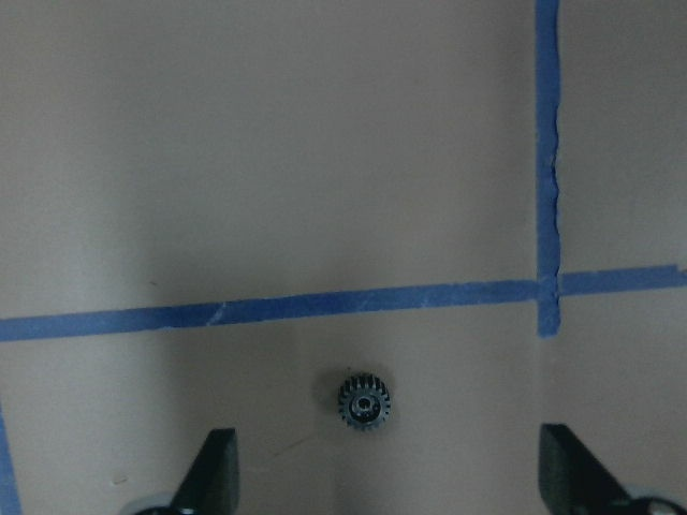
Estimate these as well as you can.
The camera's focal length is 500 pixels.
Would you mind estimating how wide the small black bearing gear at pixel (363, 394) is (centimeters)?

I'd put it at 2.0 cm.

Guess how far the small black bearing gear at pixel (363, 394) is from the lens. In centimeters, please.

Close to 19.3 cm.

